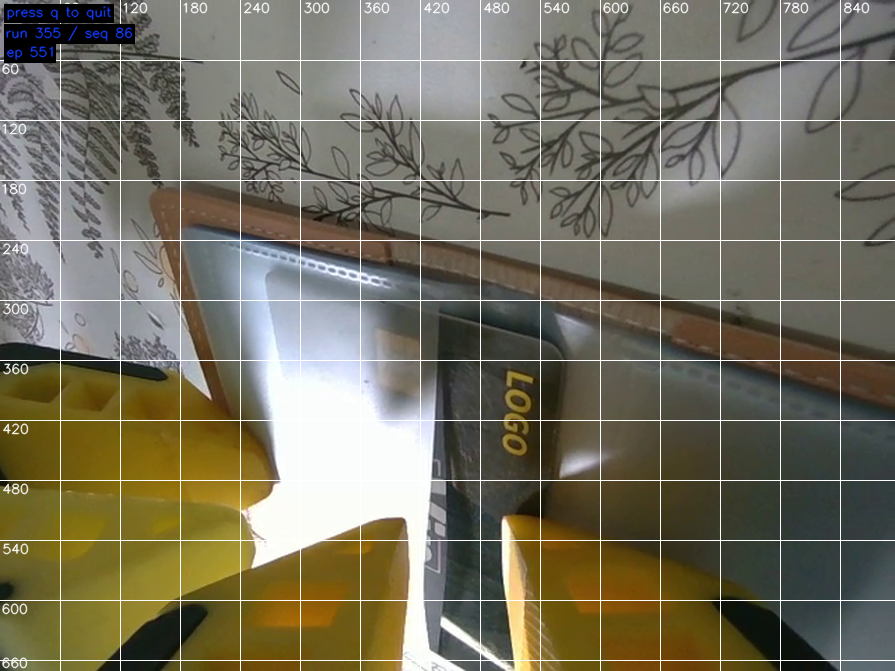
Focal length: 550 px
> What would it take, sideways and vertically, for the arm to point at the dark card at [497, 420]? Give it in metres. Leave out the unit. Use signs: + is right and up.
(+0.006, +0.023)
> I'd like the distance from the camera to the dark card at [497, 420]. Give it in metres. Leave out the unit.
0.087
